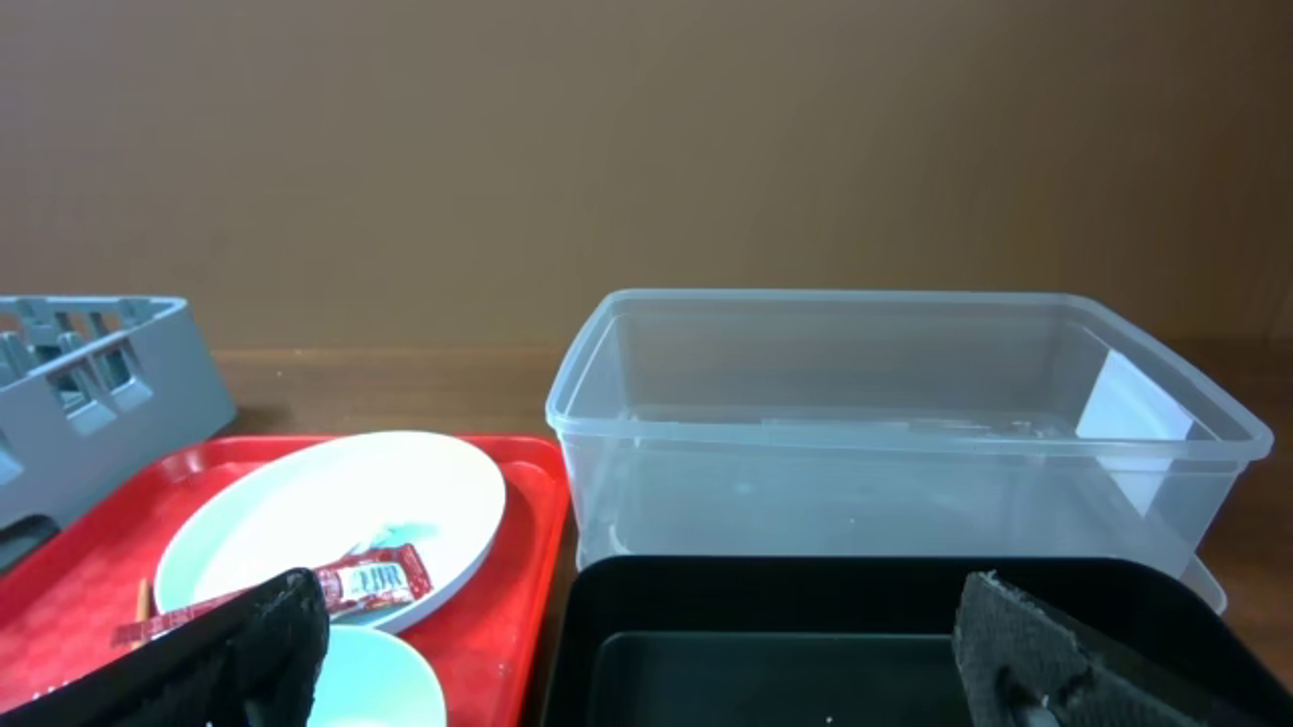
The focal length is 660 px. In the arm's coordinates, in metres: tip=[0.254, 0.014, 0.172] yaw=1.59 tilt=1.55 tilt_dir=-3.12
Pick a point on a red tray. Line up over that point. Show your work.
Red tray: pixel (69, 592)
Spot straight below the gripper: below the image
Offset right in the image: about -0.328 m
Offset up in the image: about 0.197 m
Image right, in the arm's axes = (cos(yaw), sin(yaw)) = (cos(1.59), sin(1.59)) = (-0.019, 1.000)
Image up, in the arm's axes = (-sin(yaw), cos(yaw)) = (-1.000, -0.019)
Move = offset right * image right + offset up * image up = -0.328 * (-0.019, 1.000) + 0.197 * (-1.000, -0.019) = (-0.191, -0.332) m
New position = tip + move = (0.254, 0.014) + (-0.191, -0.332) = (0.063, -0.318) m
Distance to move = sqrt((-0.191)^2 + (-0.332)^2) = 0.383 m
Lined up before the move (within 0.02 m)? 0.383 >= 0.02, so no
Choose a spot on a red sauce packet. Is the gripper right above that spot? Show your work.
Red sauce packet: pixel (378, 578)
Spot straight below the gripper: below the image
Offset right in the image: about -0.143 m
Offset up in the image: about 0.185 m
Image right, in the arm's axes = (cos(yaw), sin(yaw)) = (cos(1.59), sin(1.59)) = (-0.019, 1.000)
Image up, in the arm's axes = (-sin(yaw), cos(yaw)) = (-1.000, -0.019)
Move = offset right * image right + offset up * image up = -0.143 * (-0.019, 1.000) + 0.185 * (-1.000, -0.019) = (-0.182, -0.147) m
New position = tip + move = (0.254, 0.014) + (-0.182, -0.147) = (0.072, -0.133) m
Distance to move = sqrt((-0.182)^2 + (-0.147)^2) = 0.234 m
Lined up (within 0.02 m)? 0.234 >= 0.02, so no
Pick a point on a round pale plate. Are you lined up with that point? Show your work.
Round pale plate: pixel (407, 481)
Spot straight below the gripper: below the image
Offset right in the image: about -0.163 m
Offset up in the image: about 0.280 m
Image right, in the arm's axes = (cos(yaw), sin(yaw)) = (cos(1.59), sin(1.59)) = (-0.019, 1.000)
Image up, in the arm's axes = (-sin(yaw), cos(yaw)) = (-1.000, -0.019)
Move = offset right * image right + offset up * image up = -0.163 * (-0.019, 1.000) + 0.280 * (-1.000, -0.019) = (-0.277, -0.168) m
New position = tip + move = (0.254, 0.014) + (-0.277, -0.168) = (-0.023, -0.154) m
Distance to move = sqrt((-0.277)^2 + (-0.168)^2) = 0.324 m
Lined up (within 0.02 m)? 0.324 >= 0.02, so no
